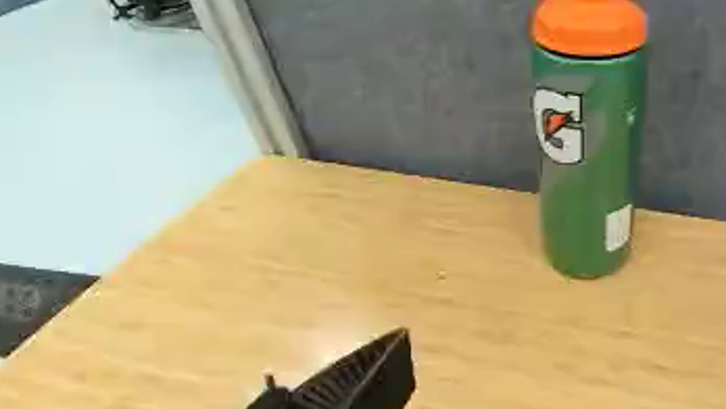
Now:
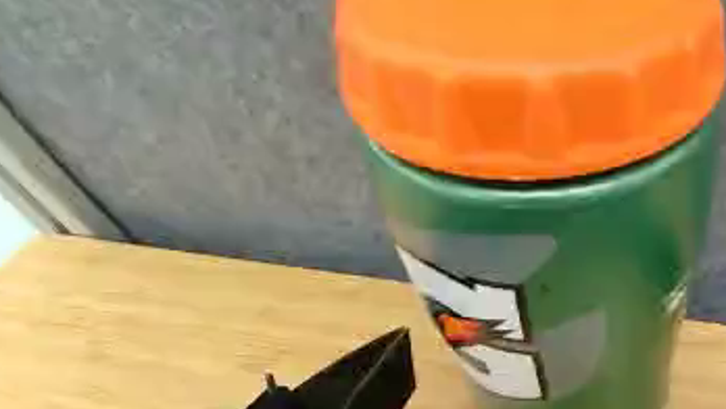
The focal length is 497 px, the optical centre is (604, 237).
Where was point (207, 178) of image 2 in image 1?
[384, 119]
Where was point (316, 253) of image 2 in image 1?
[434, 172]
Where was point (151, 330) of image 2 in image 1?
[348, 198]
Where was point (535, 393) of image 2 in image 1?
[578, 157]
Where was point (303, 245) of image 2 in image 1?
[428, 166]
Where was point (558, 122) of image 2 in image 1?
[598, 40]
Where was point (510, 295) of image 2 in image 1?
[578, 98]
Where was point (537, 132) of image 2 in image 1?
[592, 42]
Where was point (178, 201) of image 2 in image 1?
[359, 134]
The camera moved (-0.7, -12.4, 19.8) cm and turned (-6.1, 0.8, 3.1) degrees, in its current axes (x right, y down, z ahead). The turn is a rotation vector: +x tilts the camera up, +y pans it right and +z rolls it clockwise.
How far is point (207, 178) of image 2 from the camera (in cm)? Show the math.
Same point in image 1: (384, 119)
Lens distortion: small
Without the rotation = (384, 119) rotated by (6.1, -0.8, -3.1) degrees = (361, 73)
Shift in x = 361 - 207 = 154 px
Pixels from centre = 361 - 604 = -243 px
Depth = (focal length × move right - pixels from centre × move ahead) / shift = (497 × (-0.7) - (-243) × 19.8) / 154 = (-347.9 - (-4811.4)) / 154 = 4463.5 / 154 = 29.0 cm
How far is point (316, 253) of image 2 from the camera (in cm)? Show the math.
Same point in image 1: (434, 172)
Lens distortion: small
Without the rotation = (434, 172) rotated by (6.1, -0.8, -3.1) degrees = (418, 127)
Shift in y = 127 - 253 = -126 px
Pixels from centre = 127 - 237 = -110 px
Depth = (focal length × move down - pixels from centre × move ahead) / shift = (497 × (-12.4) - (-110) × 19.8) / (-126) = (-6162.8 - (-2178)) / (-126) = -3984.8 / (-126) = 31.6 cm
